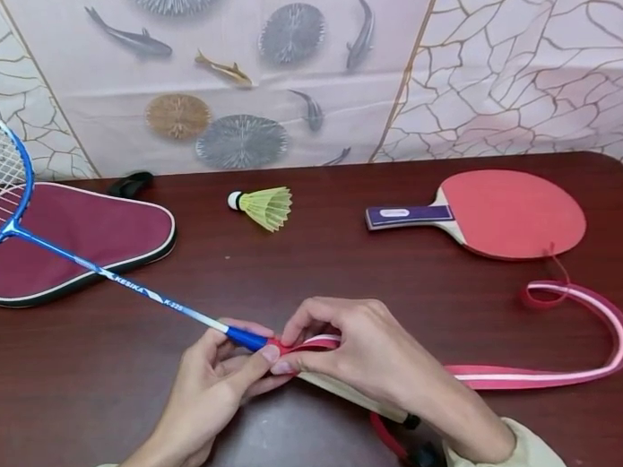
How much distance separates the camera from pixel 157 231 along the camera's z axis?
529 millimetres

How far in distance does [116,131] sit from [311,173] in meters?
0.281

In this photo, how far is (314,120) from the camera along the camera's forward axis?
54.7cm

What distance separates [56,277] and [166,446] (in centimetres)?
30.6

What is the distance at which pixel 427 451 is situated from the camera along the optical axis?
1.292 feet

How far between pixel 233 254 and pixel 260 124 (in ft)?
0.601

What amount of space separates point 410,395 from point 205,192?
16.04 inches

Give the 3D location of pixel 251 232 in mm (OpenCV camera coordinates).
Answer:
(-79, -1, 575)

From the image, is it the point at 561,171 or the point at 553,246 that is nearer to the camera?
the point at 553,246

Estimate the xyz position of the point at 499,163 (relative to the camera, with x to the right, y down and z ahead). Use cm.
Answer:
(24.6, -10.3, 67.2)

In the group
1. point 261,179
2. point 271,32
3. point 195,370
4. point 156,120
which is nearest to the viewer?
point 195,370

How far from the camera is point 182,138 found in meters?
0.549

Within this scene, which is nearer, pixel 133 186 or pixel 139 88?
pixel 139 88

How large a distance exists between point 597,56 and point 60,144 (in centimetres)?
61.2

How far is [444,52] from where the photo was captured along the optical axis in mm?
499

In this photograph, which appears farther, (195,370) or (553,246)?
(553,246)

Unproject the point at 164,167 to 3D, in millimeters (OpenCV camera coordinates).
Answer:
(-209, -106, 602)

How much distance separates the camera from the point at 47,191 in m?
0.546

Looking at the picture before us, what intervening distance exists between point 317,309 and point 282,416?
0.160 metres

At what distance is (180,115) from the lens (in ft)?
1.660

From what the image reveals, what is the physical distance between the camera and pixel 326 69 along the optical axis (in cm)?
48.4

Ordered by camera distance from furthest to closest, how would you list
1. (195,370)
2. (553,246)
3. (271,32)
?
(553,246) > (271,32) > (195,370)

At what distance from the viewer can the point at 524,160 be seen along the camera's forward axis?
0.680 m
